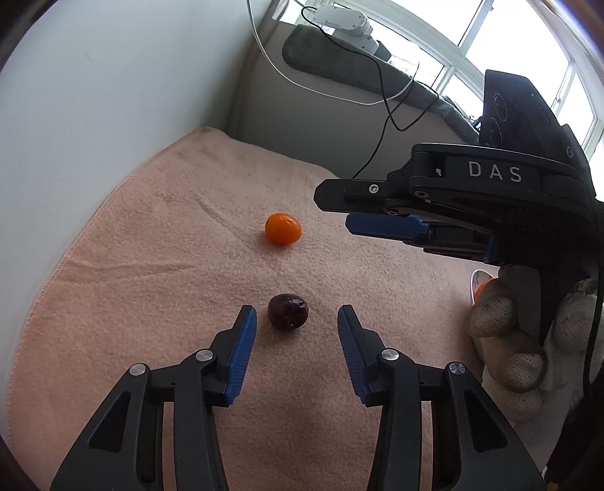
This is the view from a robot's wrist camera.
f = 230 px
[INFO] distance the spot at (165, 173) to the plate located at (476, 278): 37.3 cm
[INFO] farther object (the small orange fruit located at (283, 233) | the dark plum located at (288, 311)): The small orange fruit
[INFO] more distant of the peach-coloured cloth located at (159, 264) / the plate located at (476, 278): The plate
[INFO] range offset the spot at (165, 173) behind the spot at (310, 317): 2.9 cm
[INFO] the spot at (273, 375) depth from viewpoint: 11.5 cm
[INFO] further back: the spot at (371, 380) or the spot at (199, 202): The spot at (199, 202)
